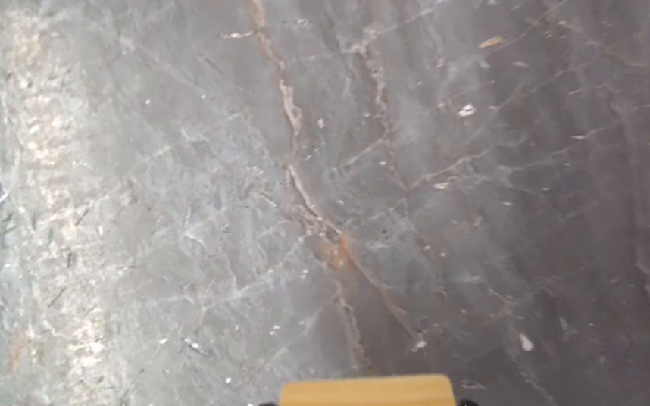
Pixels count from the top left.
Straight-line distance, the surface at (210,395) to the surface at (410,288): 2.6 inches.
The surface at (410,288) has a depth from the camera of 6.2 inches.
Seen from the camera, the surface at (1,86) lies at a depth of 5.7 inches.
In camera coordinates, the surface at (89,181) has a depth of 5.8 inches.
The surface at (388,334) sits 6.2 inches from the camera.
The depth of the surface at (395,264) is 6.1 inches.
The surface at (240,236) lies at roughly 6.0 inches from the camera.
